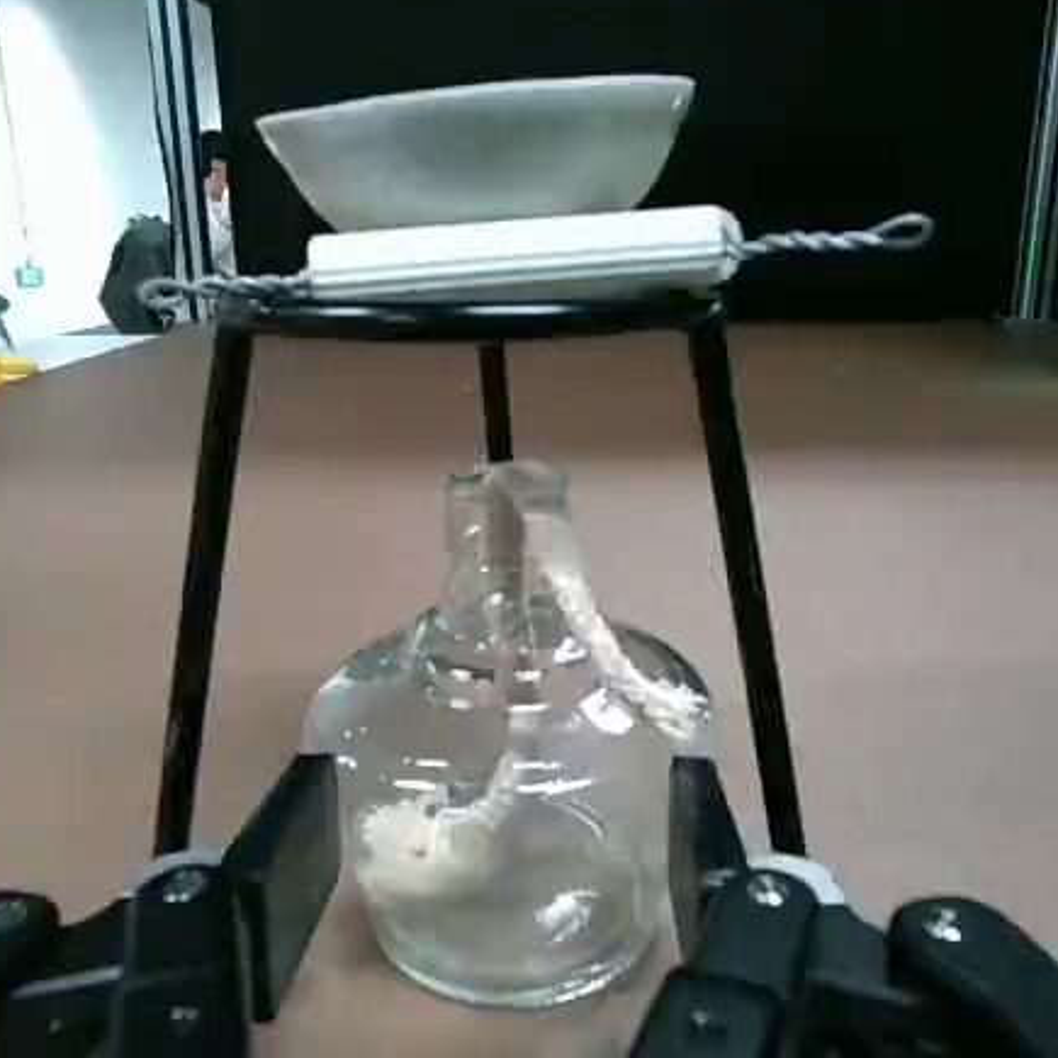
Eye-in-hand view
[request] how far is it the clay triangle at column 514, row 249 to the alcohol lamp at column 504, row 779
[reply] around 8.5 cm
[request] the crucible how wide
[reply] around 1.6 cm
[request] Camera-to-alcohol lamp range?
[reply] around 15.4 cm
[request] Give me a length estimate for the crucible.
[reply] around 5.5 cm
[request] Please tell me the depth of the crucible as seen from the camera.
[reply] around 11.7 cm
